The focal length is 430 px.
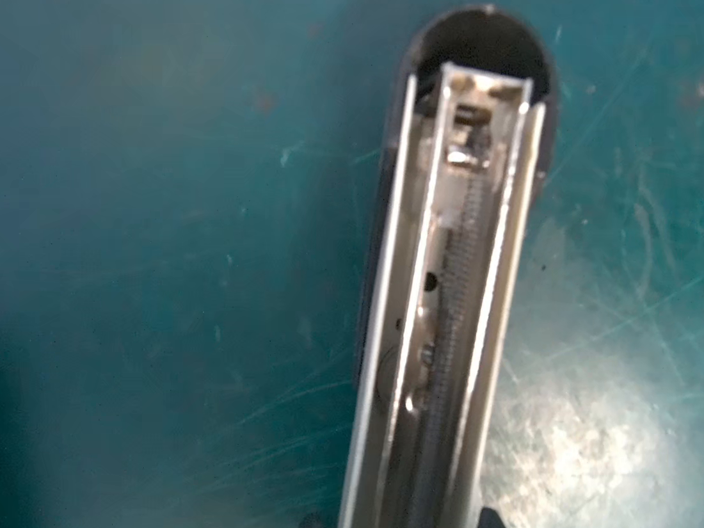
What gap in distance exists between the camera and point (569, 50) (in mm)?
90

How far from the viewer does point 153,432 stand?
99mm

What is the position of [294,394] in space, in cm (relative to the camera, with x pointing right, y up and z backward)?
(-1.2, -2.8, -9.7)

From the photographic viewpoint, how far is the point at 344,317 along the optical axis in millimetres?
96

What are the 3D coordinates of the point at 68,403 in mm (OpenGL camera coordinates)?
(-61, -28, -100)

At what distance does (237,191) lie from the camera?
0.313 ft

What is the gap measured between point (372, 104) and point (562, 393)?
2.92 inches

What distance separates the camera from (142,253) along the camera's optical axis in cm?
9.7

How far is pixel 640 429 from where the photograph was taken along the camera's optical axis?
9.3cm

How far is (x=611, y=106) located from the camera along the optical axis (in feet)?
0.295

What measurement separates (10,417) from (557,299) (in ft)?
0.403

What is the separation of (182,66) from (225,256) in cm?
3.7

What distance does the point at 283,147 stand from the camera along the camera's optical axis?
94mm

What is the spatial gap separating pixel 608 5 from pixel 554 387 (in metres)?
0.080

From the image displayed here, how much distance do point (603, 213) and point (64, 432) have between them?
0.418ft

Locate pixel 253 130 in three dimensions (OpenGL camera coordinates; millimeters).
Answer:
(-20, 26, -95)

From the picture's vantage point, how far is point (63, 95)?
9.6cm

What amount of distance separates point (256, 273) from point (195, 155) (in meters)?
0.026
